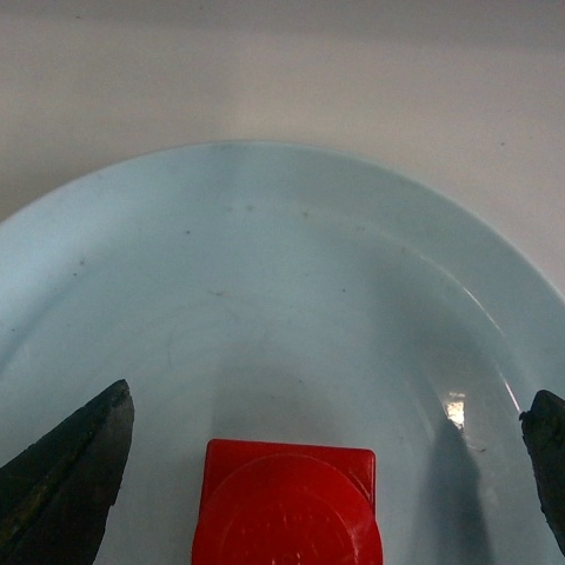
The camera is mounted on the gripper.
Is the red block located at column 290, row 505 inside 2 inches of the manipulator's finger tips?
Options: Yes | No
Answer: Yes
